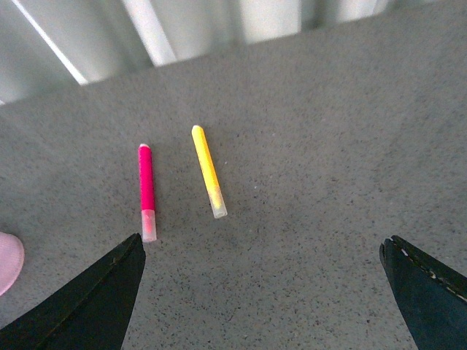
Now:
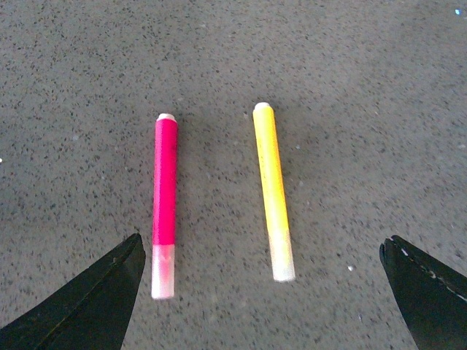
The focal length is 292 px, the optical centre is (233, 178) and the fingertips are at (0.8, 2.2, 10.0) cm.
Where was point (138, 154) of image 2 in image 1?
[131, 170]
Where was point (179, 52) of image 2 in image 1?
[149, 114]
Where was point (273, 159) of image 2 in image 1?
[205, 152]
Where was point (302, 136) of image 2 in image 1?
[223, 139]
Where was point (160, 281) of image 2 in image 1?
[147, 229]
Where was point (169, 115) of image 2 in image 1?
[145, 144]
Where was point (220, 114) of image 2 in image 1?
[174, 139]
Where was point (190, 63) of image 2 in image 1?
[155, 118]
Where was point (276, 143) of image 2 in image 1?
[205, 144]
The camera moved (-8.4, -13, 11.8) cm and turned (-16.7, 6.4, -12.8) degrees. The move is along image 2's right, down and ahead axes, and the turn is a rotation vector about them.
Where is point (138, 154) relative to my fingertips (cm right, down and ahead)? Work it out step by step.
Match in image 1: (131, 170)
Lens distortion: small
Without the rotation = (131, 170) rotated by (16.7, -6.4, 12.8) degrees = (100, 50)
Parallax in y = 50 − 154 = -104 px
Pixels from centre = 50 − 178 = -128 px
Depth = (focal length × move down − pixels from centre × move ahead) ÷ parallax = (292 × (-13) − (-128) × 11.8) ÷ (-104) = (-3796 − (-1510.4)) ÷ (-104) = -2285.6 ÷ (-104) = 22.0 cm
Right of the camera = (x − centre x) × depth ÷ focal length = (138 − 233) × 22.0 ÷ 292 = -7.2 cm
Down from the camera = (y − centre y) × depth ÷ focal length = (154 − 178) × 22.0 ÷ 292 = -1.8 cm
From the fingertips = (right, down, depth) − fingertips = (-7.2, -1.8, 22.0) − (0.8, 2.2, 10.0) = (-8.0, -4.0, 12.0) cm
Is that point where the fingertips would close? no
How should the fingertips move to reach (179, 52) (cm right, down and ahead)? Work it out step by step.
Match in image 1: (149, 114)
Lens distortion: small
Without the rotation = (149, 114) rotated by (16.7, -6.4, 12.8) degrees = (129, -14)
Parallax in y = -14 − 52 = -66 px
Pixels from centre = -14 − 178 = -192 px
Depth = (focal length × move down − pixels from centre × move ahead) ÷ parallax = (292 × (-13) − (-192) × 11.8) ÷ (-66) = (-3796 − (-2265.6)) ÷ (-66) = -1530.4 ÷ (-66) = 23.2 cm
Right of the camera = (x − centre x) × depth ÷ focal length = (179 − 233) × 23.2 ÷ 292 = -4.3 cm
Down from the camera = (y − centre y) × depth ÷ focal length = (52 − 178) × 23.2 ÷ 292 = -10.0 cm
From the fingertips = (right, down, depth) − fingertips = (-4.3, -10.0, 23.2) − (0.8, 2.2, 10.0) = (-5.1, -12.2, 13.2) cm
Is that point where the fingertips would close? no
